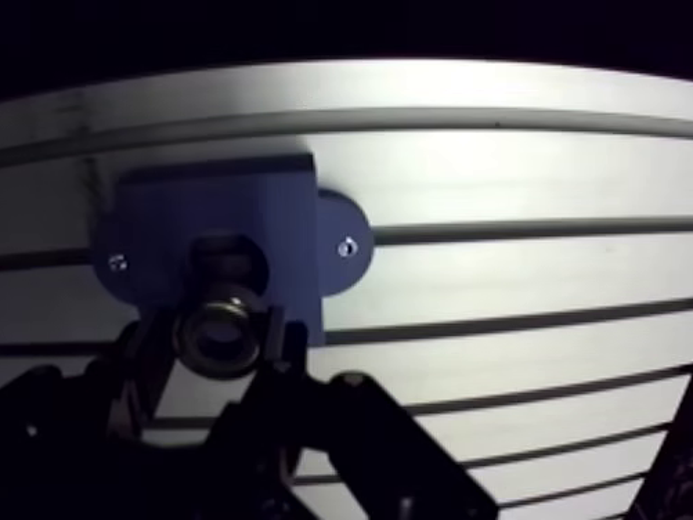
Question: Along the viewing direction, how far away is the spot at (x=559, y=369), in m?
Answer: about 0.268 metres

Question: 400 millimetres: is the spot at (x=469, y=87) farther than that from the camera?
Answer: no

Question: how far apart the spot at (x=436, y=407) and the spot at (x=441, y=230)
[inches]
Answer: about 4.0 inches

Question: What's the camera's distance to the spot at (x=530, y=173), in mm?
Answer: about 218 millimetres

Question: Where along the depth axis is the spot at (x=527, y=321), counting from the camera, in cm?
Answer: about 25.6 centimetres

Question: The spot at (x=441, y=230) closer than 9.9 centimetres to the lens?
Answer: no

